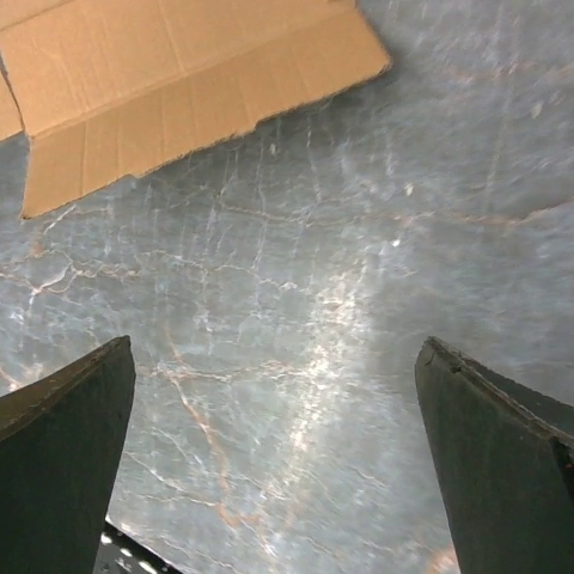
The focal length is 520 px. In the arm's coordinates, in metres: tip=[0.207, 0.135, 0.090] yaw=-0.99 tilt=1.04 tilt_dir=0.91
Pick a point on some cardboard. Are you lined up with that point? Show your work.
Cardboard: pixel (146, 78)
Spot straight below the gripper: (377, 338)
Gap right in the picture ≈ -0.105 m
Gap up in the picture ≈ 0.128 m
Picture right, in the arm's axes = (cos(yaw), sin(yaw)) = (cos(-0.99), sin(-0.99)) = (0.549, -0.836)
Picture up, in the arm's axes = (-sin(yaw), cos(yaw)) = (0.836, 0.549)
Move = gap right × picture right + gap up × picture up = -0.105 × (0.549, -0.836) + 0.128 × (0.836, 0.549) = (0.049, 0.158) m
New position = tip + move = (0.207, 0.135) + (0.049, 0.158) = (0.256, 0.293) m
Distance to move = √(0.049² + 0.158²) = 0.165 m
Lined up (within 0.02 m)? 0.165 ≥ 0.02, so no
